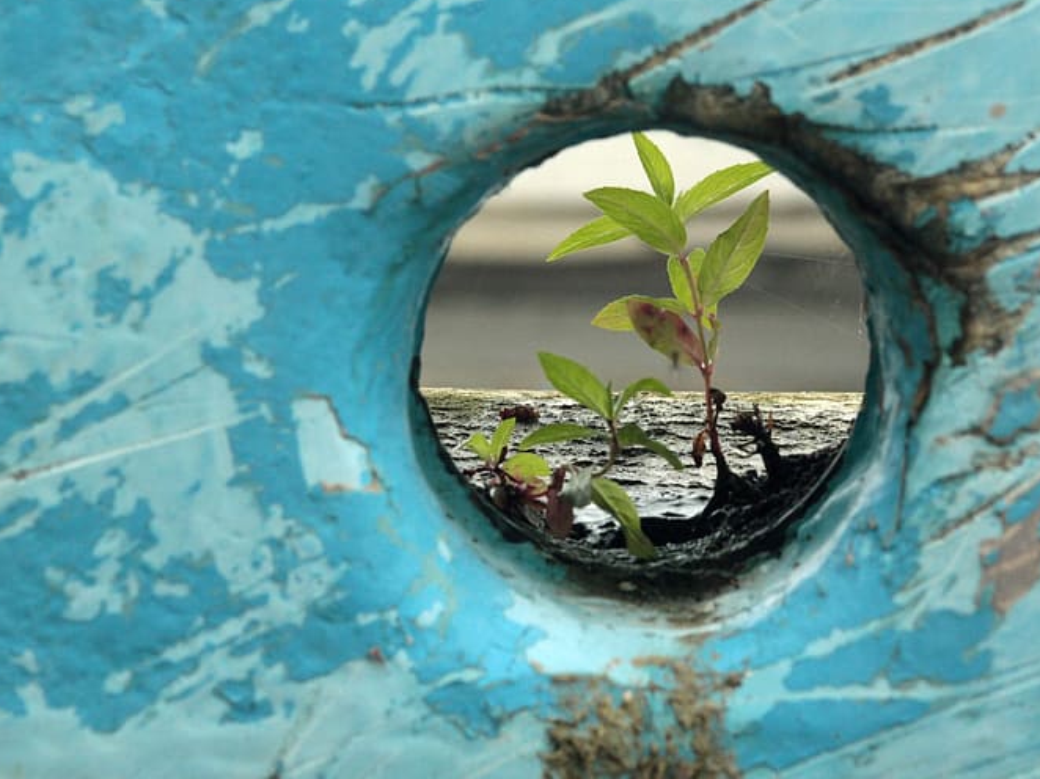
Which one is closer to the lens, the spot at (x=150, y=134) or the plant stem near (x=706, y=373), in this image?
the spot at (x=150, y=134)

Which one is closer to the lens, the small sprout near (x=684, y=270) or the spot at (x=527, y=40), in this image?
the spot at (x=527, y=40)

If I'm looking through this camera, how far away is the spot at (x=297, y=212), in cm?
33.1 centimetres

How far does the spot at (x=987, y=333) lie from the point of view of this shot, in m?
0.339 metres

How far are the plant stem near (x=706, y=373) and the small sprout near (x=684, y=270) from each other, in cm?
2.5 centimetres

